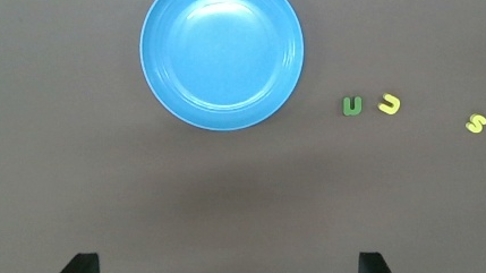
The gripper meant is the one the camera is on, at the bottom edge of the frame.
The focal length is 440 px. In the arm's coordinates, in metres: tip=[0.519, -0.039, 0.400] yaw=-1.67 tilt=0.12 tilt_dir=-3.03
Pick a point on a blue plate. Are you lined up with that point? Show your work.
Blue plate: at (222, 50)
Spot straight below the gripper: (242, 80)
Offset right in the image: about -0.023 m
Offset up in the image: about 0.039 m
Image right, in the arm's axes = (cos(yaw), sin(yaw)) = (cos(-1.67), sin(-1.67)) = (-0.099, -0.995)
Image up, in the arm's axes = (-sin(yaw), cos(yaw)) = (0.995, -0.099)
Move = offset right * image right + offset up * image up = -0.023 * (-0.099, -0.995) + 0.039 * (0.995, -0.099) = (0.041, 0.019) m
Target = tip + move = (0.519, -0.039) + (0.041, 0.019) = (0.560, -0.020) m
Distance to move = sqrt(0.041^2 + 0.019^2) = 0.045 m
Lined up (within 0.02 m)? 0.045 >= 0.02, so no
